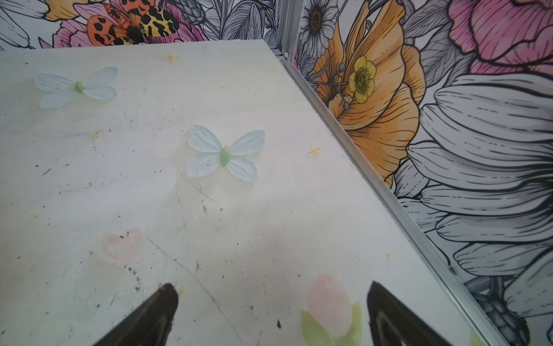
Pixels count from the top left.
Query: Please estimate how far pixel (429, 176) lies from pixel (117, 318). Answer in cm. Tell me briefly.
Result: Approximately 37.2 cm.
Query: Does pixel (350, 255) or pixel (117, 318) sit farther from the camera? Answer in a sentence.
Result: My answer is pixel (350, 255).
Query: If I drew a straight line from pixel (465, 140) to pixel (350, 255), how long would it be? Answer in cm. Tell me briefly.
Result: Estimated: 17.9 cm.
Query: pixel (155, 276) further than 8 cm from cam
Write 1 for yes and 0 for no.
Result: 1
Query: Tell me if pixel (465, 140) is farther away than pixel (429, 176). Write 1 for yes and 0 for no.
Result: 0
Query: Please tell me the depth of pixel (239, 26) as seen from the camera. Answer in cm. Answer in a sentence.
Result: Its depth is about 42.6 cm.
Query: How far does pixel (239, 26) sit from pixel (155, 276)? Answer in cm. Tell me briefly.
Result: Estimated: 47.3 cm.
